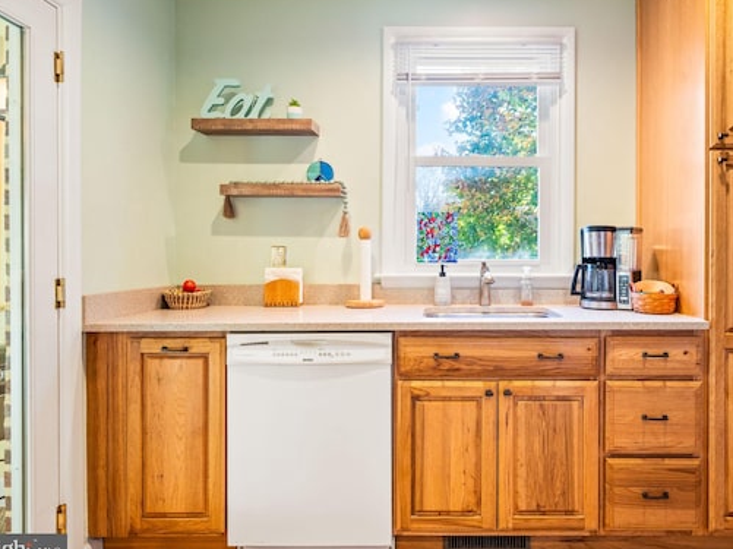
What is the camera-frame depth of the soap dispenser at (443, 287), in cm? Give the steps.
Edge pixels: (442, 263), (442, 305)
Real size across the line of sight ≈ 20.7 cm
Size in the image = 305 - 263 = 42 px
Focal length ≈ 580 px
Distance = focal length * real size / size in the image = 580 * 20.7 / 42 = 285.9 cm
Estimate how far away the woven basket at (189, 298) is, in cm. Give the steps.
Edge pixels: (161, 298), (211, 298)
Real size across the line of sight ≈ 22.9 cm
Size in the image = 211 - 161 = 50 px
Distance = focal length * real size / size in the image = 580 * 22.9 / 50 = 265.6 cm
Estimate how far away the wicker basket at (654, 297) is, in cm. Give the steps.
Edge pixels: (630, 297), (678, 297)
Real size across the line of sight ≈ 20.4 cm
Size in the image = 678 - 630 = 48 px
Distance = focal length * real size / size in the image = 580 * 20.4 / 48 = 246.5 cm
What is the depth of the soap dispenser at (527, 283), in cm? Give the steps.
Edge pixels: (525, 266), (527, 305)
Real size across the line of sight ≈ 19.4 cm
Size in the image = sqrt((527 - 525)^2 + (305 - 266)^2) = 39 px
Distance = focal length * real size / size in the image = 580 * 19.4 / 39 = 288.5 cm
